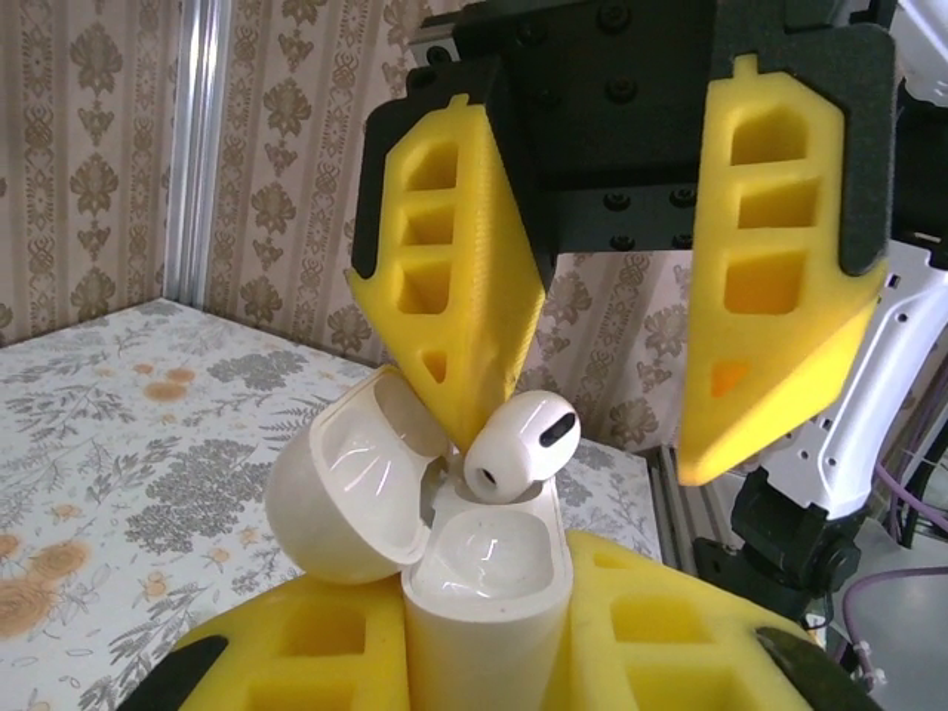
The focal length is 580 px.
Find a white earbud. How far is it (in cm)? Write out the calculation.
Position in the image: (522, 439)
Edge pixels: (493, 414), (547, 479)
Apparent span = √((547 − 493)² + (479 − 414)²) = 85 px
Real span ≈ 1.4 cm
Distance = focal length × real span / apparent span = 580 × 1.4 / 85 = 9.6 cm
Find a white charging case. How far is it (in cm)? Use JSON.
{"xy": [482, 594], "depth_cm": 6.7}
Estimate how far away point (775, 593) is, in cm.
46.2
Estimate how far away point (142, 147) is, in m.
0.715
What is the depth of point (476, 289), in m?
0.103
